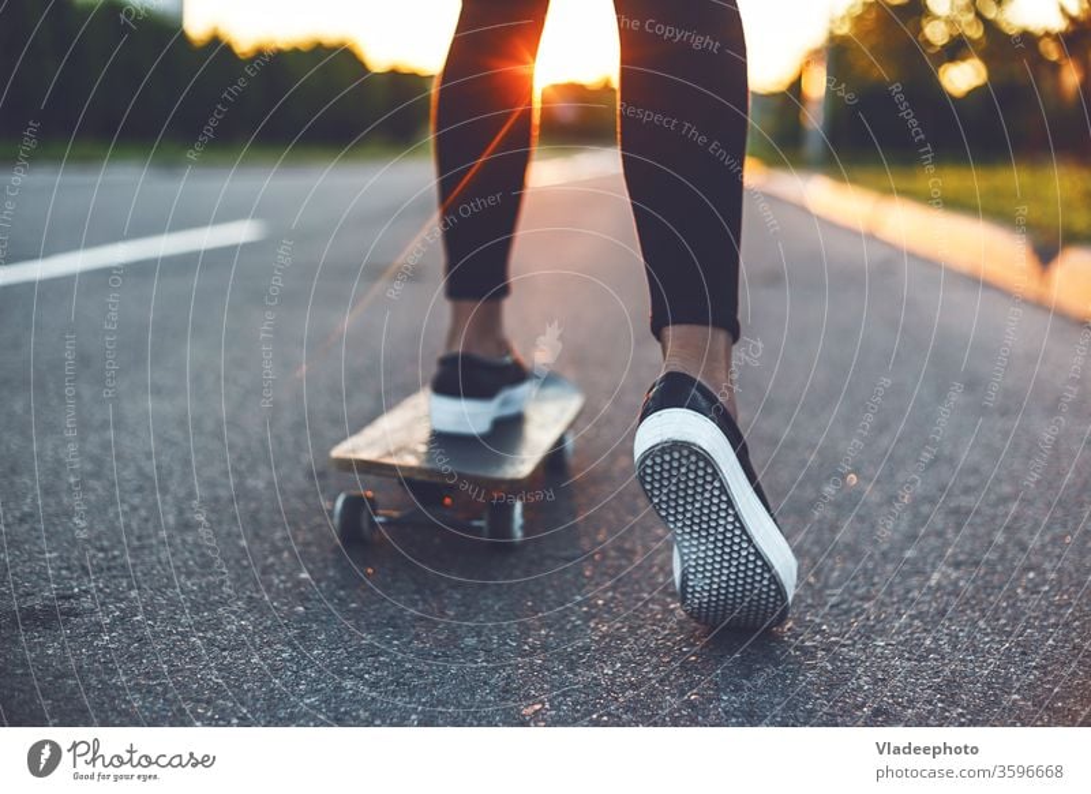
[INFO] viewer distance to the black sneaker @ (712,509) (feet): 4.2
